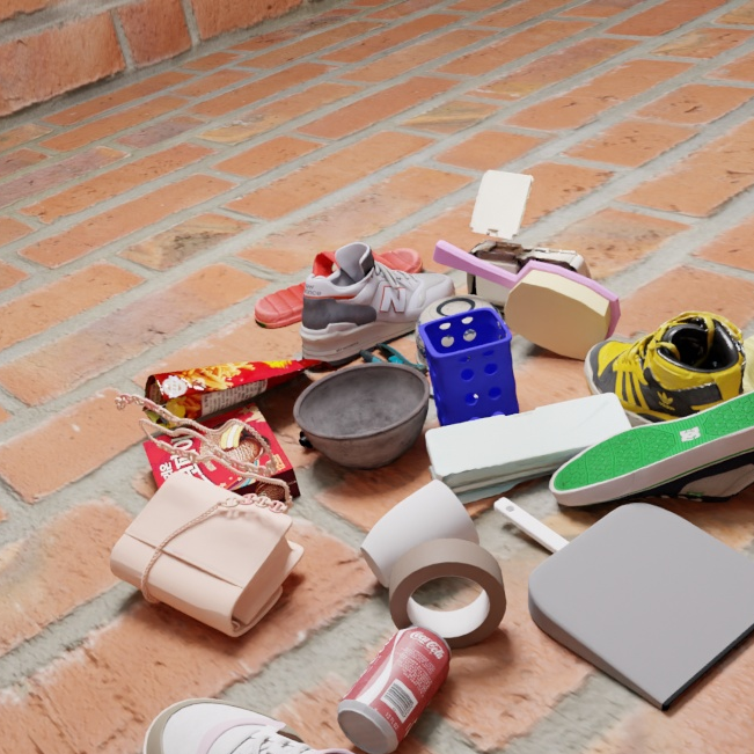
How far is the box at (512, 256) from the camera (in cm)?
127.1
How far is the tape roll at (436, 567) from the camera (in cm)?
86.0
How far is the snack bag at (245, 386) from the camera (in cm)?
123.0
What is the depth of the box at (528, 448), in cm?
104.7
